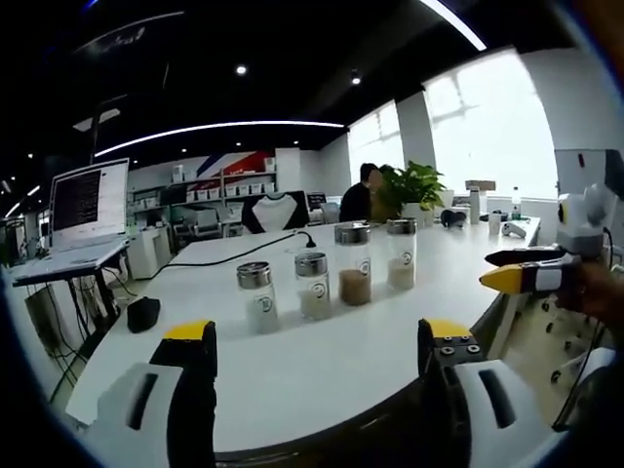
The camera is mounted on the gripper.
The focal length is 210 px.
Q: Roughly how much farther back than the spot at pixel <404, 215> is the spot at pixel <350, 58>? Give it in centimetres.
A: 98.2
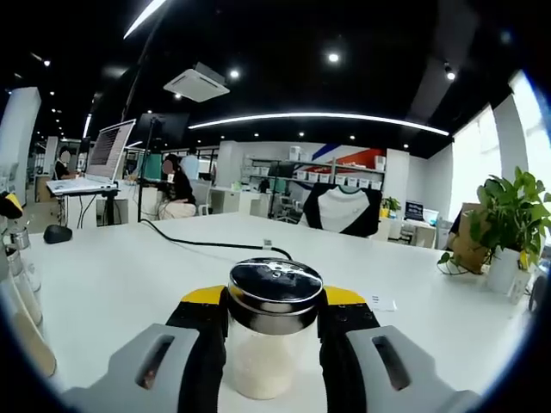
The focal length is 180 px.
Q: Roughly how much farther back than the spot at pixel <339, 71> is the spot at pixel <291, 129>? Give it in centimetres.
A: 293.1
